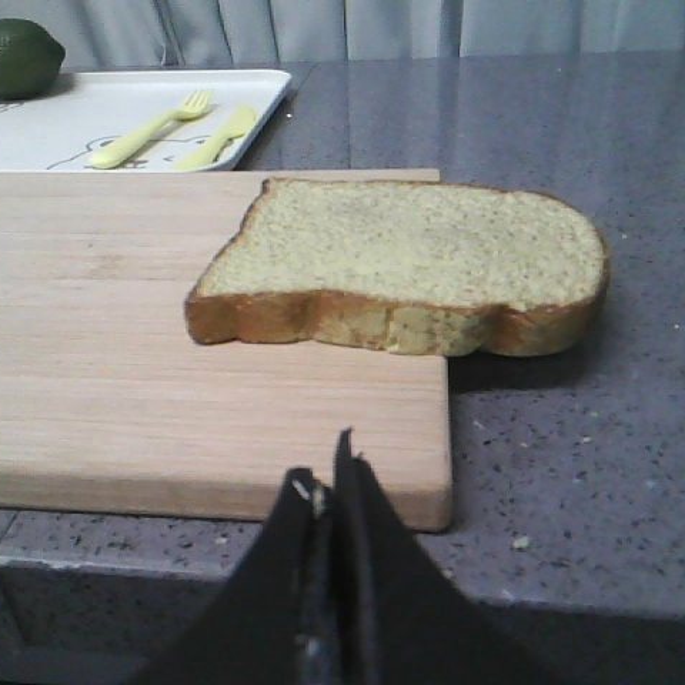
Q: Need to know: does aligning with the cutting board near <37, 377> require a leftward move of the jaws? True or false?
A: true
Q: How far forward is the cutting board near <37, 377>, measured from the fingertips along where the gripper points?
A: 4.5 in
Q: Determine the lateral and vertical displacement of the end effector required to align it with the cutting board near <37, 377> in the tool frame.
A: 3.8 in to the left, then 1.1 in down
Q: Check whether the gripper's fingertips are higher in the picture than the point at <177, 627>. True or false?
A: true
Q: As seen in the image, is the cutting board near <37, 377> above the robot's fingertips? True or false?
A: true
